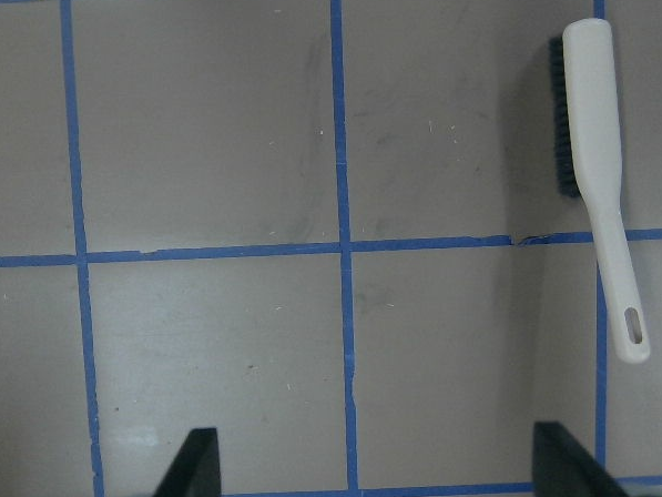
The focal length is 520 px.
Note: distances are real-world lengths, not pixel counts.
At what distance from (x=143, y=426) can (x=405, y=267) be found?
0.954 feet

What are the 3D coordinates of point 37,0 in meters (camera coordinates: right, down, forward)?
(-0.263, -0.222, 0.461)

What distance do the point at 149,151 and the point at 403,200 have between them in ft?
0.776

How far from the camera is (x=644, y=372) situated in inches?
19.04

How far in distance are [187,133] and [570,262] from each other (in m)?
0.372

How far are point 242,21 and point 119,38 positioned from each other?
11.2 centimetres

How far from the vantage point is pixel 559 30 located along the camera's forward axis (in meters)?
0.461

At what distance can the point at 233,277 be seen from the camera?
0.479 metres

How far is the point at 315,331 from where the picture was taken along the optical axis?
483mm

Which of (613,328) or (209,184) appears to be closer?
(613,328)

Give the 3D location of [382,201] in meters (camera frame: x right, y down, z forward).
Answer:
(0.047, -0.043, 0.474)

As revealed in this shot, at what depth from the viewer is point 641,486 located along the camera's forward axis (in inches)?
19.35

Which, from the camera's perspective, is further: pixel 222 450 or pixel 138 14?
pixel 222 450

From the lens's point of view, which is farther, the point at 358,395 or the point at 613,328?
the point at 358,395

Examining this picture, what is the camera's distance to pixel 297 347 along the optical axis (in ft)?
1.588

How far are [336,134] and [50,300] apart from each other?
308mm

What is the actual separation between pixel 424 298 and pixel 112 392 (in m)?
0.308

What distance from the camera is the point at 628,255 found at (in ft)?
1.357

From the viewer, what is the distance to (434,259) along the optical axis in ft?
1.565

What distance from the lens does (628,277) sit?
408mm

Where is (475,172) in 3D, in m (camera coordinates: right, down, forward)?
(0.132, -0.070, 0.471)
